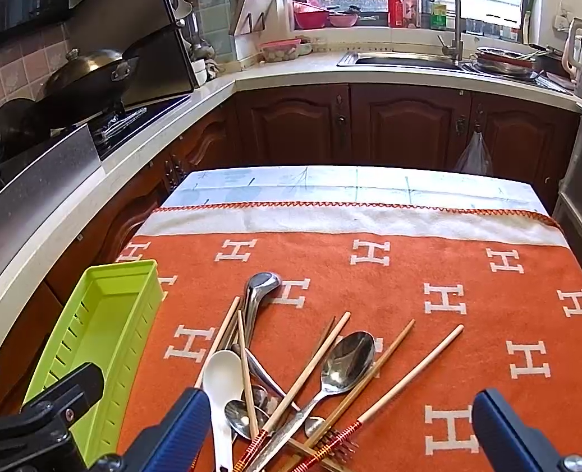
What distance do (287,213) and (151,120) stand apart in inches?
18.58

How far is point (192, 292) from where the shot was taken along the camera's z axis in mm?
401

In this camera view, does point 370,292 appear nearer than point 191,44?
Yes

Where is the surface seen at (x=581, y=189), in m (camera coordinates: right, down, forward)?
(0.852, -0.186, 0.754)

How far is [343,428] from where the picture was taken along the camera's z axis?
0.244 metres

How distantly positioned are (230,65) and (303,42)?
1.112 feet

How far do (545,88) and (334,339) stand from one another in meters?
1.101

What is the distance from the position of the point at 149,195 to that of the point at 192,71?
18.81 inches

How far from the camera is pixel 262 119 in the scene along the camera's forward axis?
1.062 meters

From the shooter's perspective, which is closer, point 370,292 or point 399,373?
point 399,373

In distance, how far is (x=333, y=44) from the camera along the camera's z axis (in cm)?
133.2

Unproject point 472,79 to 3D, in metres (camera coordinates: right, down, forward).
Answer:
(0.498, -0.483, 0.830)

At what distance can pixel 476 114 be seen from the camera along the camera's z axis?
2.909 ft

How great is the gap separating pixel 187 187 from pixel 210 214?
5.64 inches

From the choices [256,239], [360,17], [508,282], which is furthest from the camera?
[360,17]

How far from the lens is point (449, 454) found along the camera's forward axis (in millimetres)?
207

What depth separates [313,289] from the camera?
37.6 centimetres

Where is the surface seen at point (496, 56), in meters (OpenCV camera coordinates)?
(0.660, -0.659, 0.913)

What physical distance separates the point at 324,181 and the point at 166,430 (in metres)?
0.522

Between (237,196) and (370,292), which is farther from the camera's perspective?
(237,196)

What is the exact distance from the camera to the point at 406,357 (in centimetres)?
28.9

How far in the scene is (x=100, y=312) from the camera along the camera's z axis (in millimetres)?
394

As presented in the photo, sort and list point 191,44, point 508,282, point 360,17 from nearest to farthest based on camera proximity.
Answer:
point 508,282, point 191,44, point 360,17
